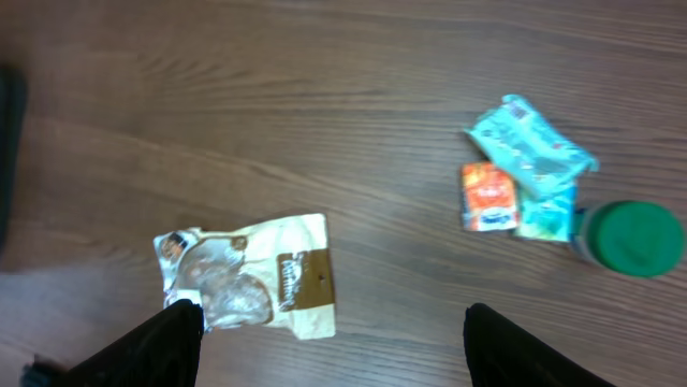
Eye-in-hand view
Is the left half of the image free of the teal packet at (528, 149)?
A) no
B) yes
B)

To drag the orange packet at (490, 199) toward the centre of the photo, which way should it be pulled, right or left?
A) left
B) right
A)

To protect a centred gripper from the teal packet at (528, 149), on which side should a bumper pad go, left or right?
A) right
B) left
A)

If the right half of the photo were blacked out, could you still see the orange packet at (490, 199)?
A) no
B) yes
A)

